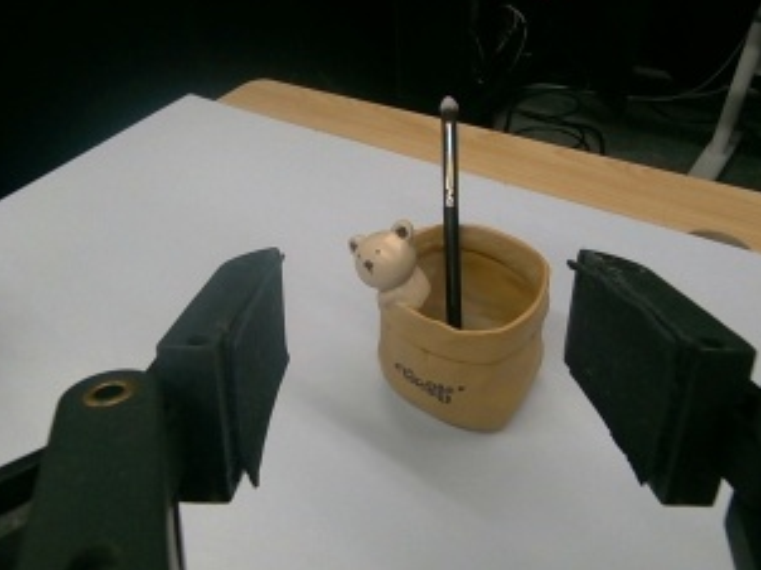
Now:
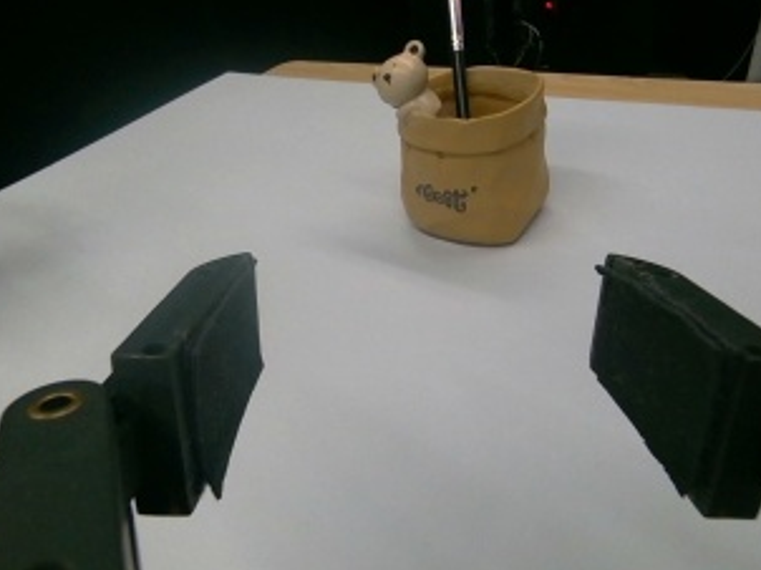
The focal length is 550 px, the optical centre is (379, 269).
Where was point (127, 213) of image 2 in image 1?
[67, 304]
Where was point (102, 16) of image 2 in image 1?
[47, 7]
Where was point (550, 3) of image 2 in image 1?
out of view
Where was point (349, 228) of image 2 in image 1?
[317, 372]
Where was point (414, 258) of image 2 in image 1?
[388, 435]
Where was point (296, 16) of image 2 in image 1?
[269, 3]
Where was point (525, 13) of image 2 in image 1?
out of view
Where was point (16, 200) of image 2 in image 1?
out of view
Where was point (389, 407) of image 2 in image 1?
out of view
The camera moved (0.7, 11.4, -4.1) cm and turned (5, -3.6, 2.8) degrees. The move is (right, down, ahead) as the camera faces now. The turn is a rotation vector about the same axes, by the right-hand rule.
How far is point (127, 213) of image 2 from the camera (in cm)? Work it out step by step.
Same point in image 1: (67, 304)
Lens distortion: small
With the camera's turn undone = (67, 304) rotated by (-5, 3.6, -2.8) degrees = (111, 365)
Parallax in y = 365 − 213 = 152 px
Pixels from centre = 365 − 269 = 96 px
Depth = (focal length × move down − pixels from centre × move ahead) ÷ parallax = (550 × 11.4 − 96 × (-4.1)) ÷ 152 = (6270 − (-393.6)) ÷ 152 = 6663.6 ÷ 152 = 43.8 cm
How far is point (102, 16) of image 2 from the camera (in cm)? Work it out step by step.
Same point in image 1: (47, 7)
Lens distortion: small
With the camera's turn undone = (47, 7) rotated by (-5, 3.6, -2.8) degrees = (93, 86)
Parallax in y = 86 − 16 = 70 px
Pixels from centre = 86 − 269 = -183 px
Depth = (focal length × move down − pixels from centre × move ahead) ÷ parallax = (550 × 11.4 − (-183) × (-4.1)) ÷ 70 = (6270 − 750.3) ÷ 70 = 5519.7 ÷ 70 = 78.9 cm
